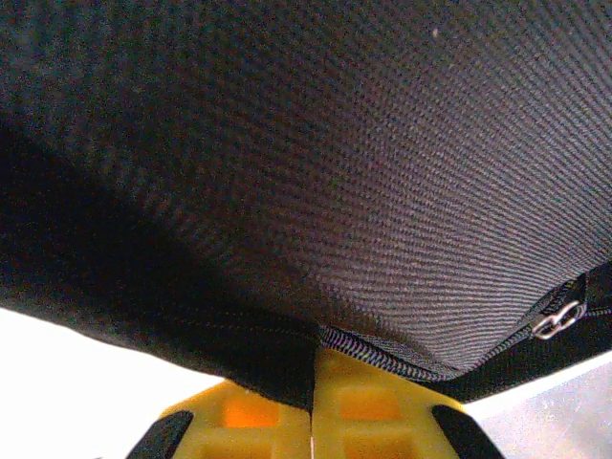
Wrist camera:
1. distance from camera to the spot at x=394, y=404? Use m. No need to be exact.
About 0.07 m
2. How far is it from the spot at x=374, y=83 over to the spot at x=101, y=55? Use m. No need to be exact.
About 0.04 m
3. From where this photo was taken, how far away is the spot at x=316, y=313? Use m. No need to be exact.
About 0.08 m
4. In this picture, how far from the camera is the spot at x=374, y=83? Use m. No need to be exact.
About 0.06 m
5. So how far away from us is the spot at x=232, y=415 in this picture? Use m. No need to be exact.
About 0.07 m
